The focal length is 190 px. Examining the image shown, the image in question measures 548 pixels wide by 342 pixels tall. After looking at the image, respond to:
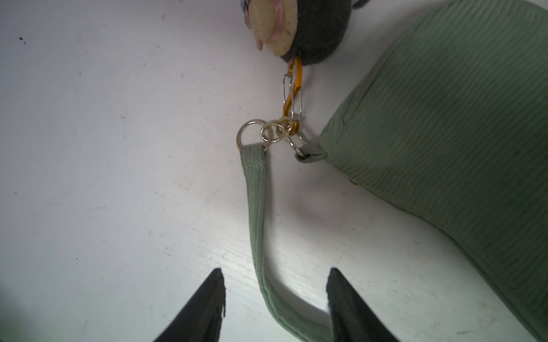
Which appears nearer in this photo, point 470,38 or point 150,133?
point 470,38

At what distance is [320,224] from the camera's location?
0.16 m

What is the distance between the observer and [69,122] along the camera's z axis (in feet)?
0.64

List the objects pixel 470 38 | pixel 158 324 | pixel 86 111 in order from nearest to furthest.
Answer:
1. pixel 470 38
2. pixel 158 324
3. pixel 86 111

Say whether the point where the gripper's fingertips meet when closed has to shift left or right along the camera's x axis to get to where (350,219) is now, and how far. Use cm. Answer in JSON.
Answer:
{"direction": "right", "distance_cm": 6.1}

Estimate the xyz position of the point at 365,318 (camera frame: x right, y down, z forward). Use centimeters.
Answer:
(3.1, 4.7, 6.5)

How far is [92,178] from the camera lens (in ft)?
0.62

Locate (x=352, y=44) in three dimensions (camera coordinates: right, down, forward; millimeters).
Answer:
(66, -98, 163)

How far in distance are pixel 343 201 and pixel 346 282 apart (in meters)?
0.08

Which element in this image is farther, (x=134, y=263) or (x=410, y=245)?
(x=134, y=263)

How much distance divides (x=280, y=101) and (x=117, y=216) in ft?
0.60

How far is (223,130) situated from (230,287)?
12.7cm

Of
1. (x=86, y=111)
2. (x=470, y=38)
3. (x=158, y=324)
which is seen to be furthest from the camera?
(x=86, y=111)

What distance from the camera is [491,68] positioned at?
12.3 centimetres

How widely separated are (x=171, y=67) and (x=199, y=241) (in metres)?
0.15

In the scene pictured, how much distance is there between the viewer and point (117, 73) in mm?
191

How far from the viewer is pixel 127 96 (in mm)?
188

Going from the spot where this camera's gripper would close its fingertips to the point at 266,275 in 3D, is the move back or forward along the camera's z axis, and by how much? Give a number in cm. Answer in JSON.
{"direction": "forward", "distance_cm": 6.6}

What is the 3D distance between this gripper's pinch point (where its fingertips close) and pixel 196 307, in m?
0.04

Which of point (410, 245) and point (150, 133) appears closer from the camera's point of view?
point (410, 245)

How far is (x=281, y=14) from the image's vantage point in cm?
11.5

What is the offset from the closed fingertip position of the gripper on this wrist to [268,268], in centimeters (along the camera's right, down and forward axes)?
(-0.6, 2.7, 6.6)

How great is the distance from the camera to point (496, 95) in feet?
0.41

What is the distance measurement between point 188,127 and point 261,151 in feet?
0.25

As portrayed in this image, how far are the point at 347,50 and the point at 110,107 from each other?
228mm

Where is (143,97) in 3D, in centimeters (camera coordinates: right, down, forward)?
(-12.7, -6.5, 18.5)

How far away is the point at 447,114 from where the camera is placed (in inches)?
5.05
